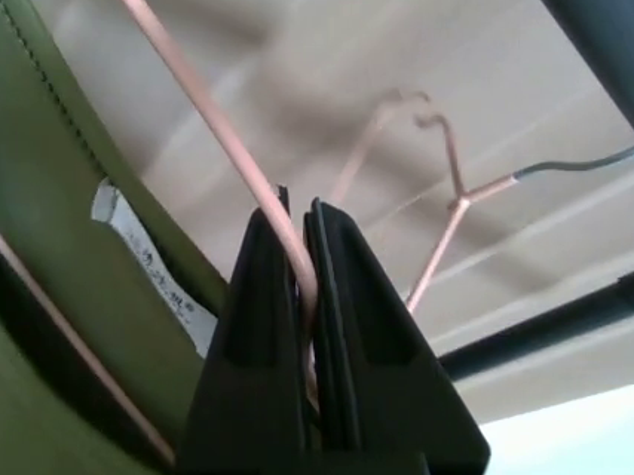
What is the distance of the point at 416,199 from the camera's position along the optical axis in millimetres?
512

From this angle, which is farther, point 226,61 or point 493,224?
point 493,224

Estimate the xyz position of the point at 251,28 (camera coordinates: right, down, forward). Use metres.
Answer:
(-0.042, -0.133, 0.307)

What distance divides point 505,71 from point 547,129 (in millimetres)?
97

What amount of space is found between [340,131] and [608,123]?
23.9 cm

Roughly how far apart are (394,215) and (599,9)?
399 mm

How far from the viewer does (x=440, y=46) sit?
33.7 cm

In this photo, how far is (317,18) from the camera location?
30.5cm

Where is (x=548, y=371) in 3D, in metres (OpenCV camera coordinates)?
(0.389, 0.228, 0.867)

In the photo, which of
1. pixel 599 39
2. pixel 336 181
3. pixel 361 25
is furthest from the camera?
pixel 336 181

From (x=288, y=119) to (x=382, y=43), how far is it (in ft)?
0.300

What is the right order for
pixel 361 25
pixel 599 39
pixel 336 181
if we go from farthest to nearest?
1. pixel 336 181
2. pixel 361 25
3. pixel 599 39

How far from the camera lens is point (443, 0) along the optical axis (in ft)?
1.005

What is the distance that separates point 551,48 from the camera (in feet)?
1.170

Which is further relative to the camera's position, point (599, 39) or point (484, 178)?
point (484, 178)

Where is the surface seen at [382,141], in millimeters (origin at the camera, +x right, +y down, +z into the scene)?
(54, -81, 420)

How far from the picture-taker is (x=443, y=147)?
17.48 inches

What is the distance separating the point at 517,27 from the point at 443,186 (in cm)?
18.5

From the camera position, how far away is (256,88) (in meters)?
0.350

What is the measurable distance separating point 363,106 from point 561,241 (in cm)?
38.9

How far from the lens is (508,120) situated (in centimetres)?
41.9

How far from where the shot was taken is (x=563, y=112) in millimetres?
422

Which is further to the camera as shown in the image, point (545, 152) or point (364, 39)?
point (545, 152)
